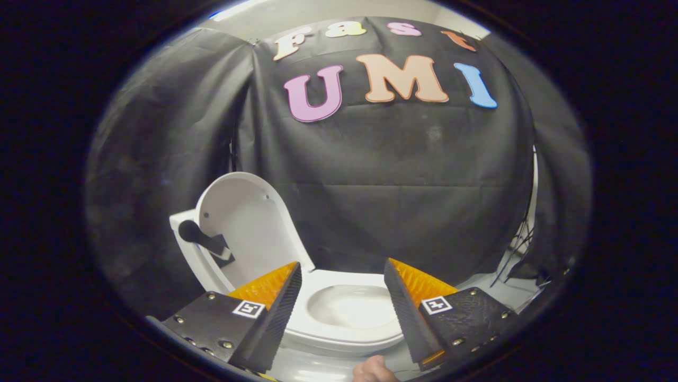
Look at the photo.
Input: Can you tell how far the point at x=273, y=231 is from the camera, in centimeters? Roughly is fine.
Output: 50 cm
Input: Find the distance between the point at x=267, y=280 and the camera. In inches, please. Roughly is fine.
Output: 4 in
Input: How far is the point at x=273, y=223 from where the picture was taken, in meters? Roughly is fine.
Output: 0.51 m
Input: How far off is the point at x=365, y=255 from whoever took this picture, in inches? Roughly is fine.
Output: 29 in
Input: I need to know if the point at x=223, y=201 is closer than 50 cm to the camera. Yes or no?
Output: yes
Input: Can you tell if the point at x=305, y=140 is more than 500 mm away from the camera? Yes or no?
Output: yes
